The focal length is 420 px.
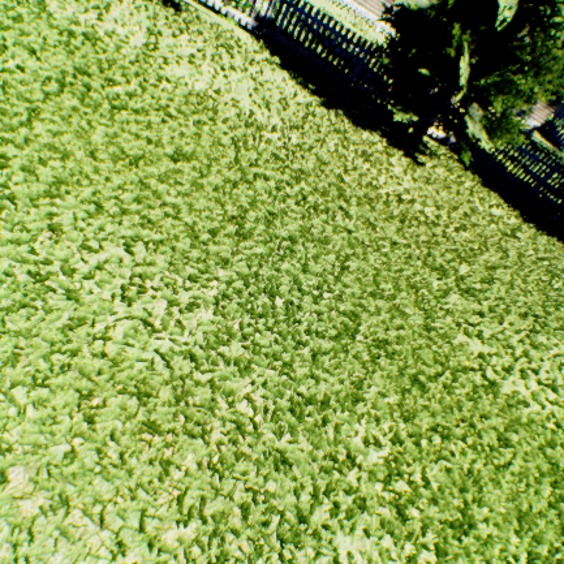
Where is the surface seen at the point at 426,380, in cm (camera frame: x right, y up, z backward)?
(151, -104, -431)

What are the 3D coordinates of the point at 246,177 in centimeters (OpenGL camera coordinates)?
(-47, 139, -565)

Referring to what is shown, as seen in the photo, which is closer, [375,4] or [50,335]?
[50,335]

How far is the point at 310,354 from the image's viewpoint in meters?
3.81

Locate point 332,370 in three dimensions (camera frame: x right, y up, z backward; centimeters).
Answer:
(46, -81, -378)

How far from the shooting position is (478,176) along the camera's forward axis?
12650 millimetres

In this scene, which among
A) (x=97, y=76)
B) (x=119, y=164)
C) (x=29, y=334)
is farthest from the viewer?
(x=97, y=76)

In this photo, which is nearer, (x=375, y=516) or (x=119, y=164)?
(x=375, y=516)

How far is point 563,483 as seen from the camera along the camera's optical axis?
4191 mm

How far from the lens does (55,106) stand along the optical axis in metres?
4.70

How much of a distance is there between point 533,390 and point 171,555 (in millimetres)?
4807

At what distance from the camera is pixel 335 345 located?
13.2 ft

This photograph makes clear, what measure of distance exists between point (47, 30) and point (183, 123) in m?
2.29

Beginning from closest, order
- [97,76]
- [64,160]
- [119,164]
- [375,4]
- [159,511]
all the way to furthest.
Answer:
[159,511]
[64,160]
[119,164]
[97,76]
[375,4]

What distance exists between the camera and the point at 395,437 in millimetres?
3593

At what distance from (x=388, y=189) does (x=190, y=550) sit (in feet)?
23.5

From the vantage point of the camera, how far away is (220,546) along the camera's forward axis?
235 cm

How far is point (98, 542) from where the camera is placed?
2.14 m

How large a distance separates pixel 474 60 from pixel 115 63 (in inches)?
307

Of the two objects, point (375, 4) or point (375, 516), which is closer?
point (375, 516)

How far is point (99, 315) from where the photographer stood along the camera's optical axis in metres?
3.11

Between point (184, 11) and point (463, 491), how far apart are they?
1134 centimetres

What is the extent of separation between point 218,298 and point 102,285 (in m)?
0.96
